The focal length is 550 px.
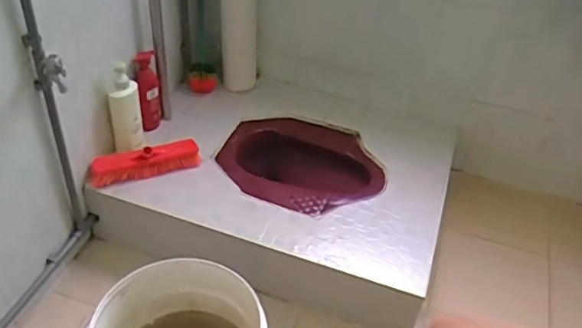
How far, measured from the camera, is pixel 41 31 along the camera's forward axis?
1.074 meters

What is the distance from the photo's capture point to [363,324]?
1454 mm

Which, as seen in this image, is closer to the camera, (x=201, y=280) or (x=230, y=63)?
(x=201, y=280)

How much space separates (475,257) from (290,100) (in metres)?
0.738

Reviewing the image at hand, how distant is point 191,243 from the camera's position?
143.1 cm

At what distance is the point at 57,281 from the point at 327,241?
696 mm

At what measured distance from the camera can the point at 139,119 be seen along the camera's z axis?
1.461 meters

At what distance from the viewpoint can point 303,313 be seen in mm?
1468

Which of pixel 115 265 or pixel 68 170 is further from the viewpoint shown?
pixel 115 265

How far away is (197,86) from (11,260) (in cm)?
74.3

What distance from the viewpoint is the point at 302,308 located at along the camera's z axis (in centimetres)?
145.8

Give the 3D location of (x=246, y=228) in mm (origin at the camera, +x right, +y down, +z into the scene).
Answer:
(-109, 160, 1368)

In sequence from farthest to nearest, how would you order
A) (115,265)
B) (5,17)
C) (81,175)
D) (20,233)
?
(115,265) → (81,175) → (20,233) → (5,17)

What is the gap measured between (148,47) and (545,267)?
4.224ft

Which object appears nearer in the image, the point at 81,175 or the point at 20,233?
the point at 20,233

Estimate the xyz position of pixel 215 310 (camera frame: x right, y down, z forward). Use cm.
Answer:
(-15.7, 30.6, 115.6)

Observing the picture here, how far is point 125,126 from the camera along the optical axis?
4.752ft

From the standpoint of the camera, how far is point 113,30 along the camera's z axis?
4.562 ft

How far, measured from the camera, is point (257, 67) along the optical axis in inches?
70.24

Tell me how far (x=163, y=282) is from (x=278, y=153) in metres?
0.638

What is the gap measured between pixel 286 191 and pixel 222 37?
561mm

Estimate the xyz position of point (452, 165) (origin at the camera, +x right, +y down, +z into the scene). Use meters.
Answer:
(0.568, 0.004, 1.941)

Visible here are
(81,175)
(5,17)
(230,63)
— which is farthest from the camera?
(230,63)
